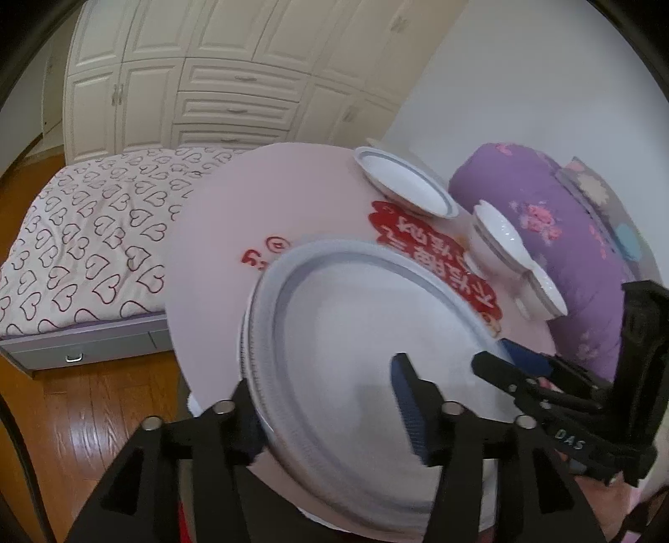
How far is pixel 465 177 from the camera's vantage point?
2.221ft

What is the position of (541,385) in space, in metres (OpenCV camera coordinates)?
(0.120, 0.055, 0.110)

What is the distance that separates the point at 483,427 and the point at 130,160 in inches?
54.40

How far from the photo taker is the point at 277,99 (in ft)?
4.217

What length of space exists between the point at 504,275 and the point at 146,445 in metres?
0.434

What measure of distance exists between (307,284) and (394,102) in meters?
2.064

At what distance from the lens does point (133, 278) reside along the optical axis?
573mm

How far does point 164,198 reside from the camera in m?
0.764

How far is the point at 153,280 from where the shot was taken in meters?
0.601

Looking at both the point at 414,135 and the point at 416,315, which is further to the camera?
the point at 414,135

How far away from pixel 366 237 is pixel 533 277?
0.938 ft

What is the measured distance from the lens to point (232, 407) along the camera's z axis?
0.080 metres

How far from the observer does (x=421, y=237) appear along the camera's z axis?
0.336 metres

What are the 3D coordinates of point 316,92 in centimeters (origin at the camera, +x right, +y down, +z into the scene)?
(-12.2, -128.6, 134.0)

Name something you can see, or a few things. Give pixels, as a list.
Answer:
- heart-patterned bed (84, 242)

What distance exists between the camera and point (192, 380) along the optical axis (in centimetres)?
12.8

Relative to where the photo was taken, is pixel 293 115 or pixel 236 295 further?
pixel 293 115
